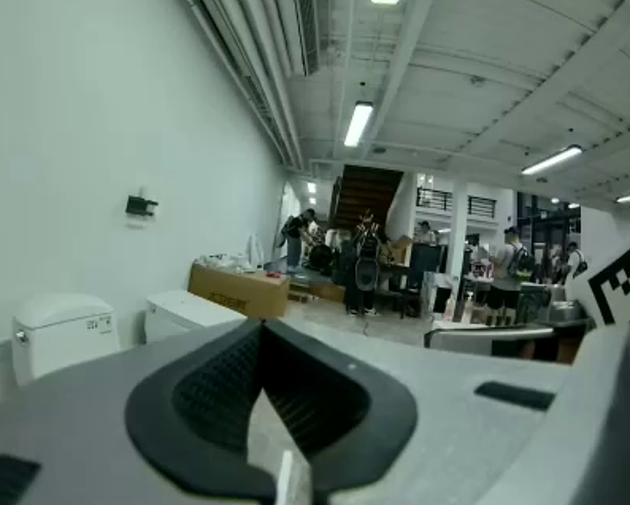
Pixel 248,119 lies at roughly 2512 mm from the camera.
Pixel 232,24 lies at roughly 1249 mm from the camera.
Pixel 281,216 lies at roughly 5042 mm from the camera.
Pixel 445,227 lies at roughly 4842 mm from the camera.
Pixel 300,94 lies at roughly 2701 mm from the camera.
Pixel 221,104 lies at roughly 1801 mm from the camera.
